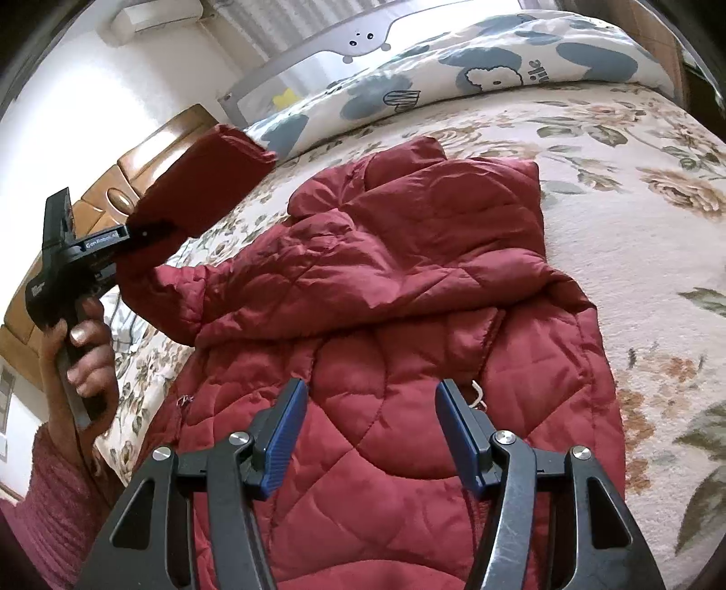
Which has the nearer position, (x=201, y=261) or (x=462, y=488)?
(x=462, y=488)

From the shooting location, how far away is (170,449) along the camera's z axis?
0.206ft

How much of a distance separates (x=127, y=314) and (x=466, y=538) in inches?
41.74

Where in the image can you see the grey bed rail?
[363,41]

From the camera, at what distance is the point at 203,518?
6.57 inches

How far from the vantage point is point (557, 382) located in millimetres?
127

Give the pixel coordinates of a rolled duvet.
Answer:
(499,76)

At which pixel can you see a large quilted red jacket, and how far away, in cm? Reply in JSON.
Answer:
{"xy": [408, 317], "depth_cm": 20.9}

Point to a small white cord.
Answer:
(480,394)

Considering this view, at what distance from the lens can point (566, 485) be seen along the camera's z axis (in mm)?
53

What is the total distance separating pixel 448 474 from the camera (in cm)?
13.5

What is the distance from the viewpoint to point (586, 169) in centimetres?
25.4

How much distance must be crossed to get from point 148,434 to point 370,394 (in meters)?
0.333

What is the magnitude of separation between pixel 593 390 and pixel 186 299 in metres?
0.417

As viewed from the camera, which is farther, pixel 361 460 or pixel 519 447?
pixel 361 460

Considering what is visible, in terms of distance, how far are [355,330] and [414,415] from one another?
91mm

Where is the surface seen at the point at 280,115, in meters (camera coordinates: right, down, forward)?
(-0.341, -0.758, 0.845)

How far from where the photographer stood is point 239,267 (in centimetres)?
31.0

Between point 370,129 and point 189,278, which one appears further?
point 370,129

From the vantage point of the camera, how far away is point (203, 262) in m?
0.654

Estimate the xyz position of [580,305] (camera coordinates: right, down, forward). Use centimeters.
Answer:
(14.6, -0.4, 15.2)
